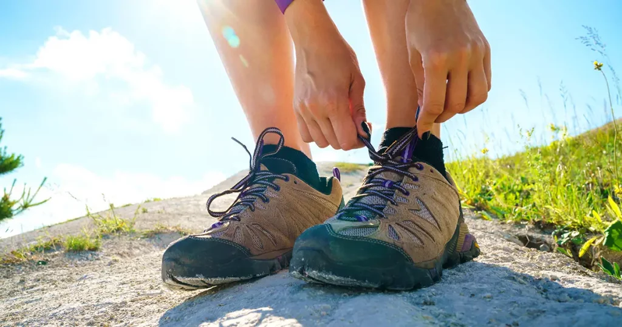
How far from the camera would you say the rubber sole @ column 379, row 275 is? In cm, please.
Answer:
62.4 cm.
Estimate the true distance between the black sock @ column 421, row 148 and the rubber sole @ column 379, row 275. In cm, please.
Answer:
Somewhere around 19.2 cm.
Quick check: how far is the shoe tongue @ column 382, row 188 from the black toe cap @ column 201, row 257? In cm, please.
Answer:
About 24.3 cm.
